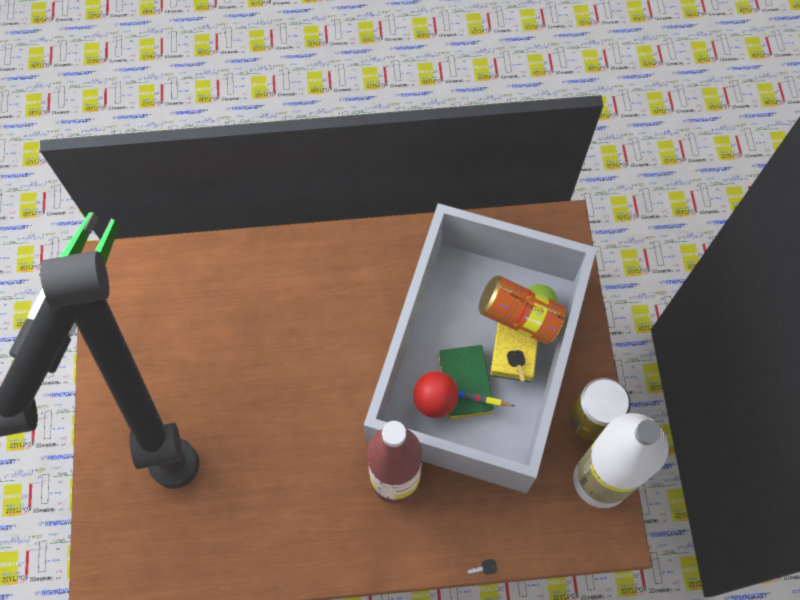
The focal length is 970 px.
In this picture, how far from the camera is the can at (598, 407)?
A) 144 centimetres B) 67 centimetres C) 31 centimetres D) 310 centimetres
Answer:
A)
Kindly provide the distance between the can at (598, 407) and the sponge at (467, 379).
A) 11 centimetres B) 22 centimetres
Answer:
B)
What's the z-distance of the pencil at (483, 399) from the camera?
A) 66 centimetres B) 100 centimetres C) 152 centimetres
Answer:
C)
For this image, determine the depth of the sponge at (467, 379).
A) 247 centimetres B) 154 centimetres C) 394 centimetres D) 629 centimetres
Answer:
B)
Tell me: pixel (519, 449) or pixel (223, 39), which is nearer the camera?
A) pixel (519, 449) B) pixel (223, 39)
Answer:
A)
